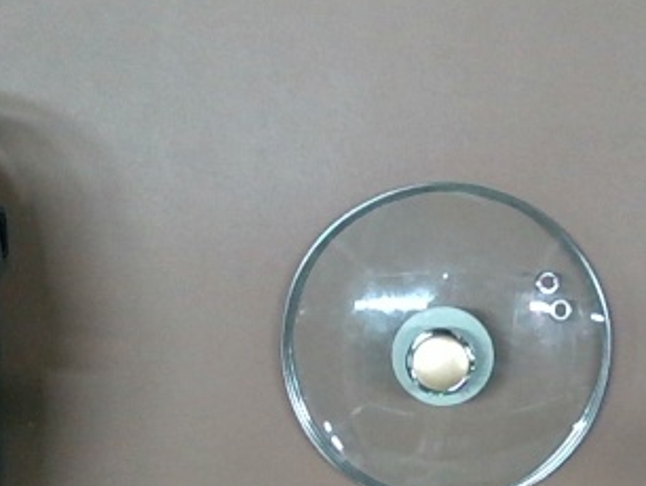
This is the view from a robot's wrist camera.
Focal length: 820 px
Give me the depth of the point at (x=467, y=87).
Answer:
22.9 in.
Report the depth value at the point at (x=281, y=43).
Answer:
23.9 in.
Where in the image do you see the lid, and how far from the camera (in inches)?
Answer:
(x=444, y=345), 20.9 in
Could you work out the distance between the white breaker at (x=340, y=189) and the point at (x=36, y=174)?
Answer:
I'd need a view that shows the white breaker, and this one doesn't.
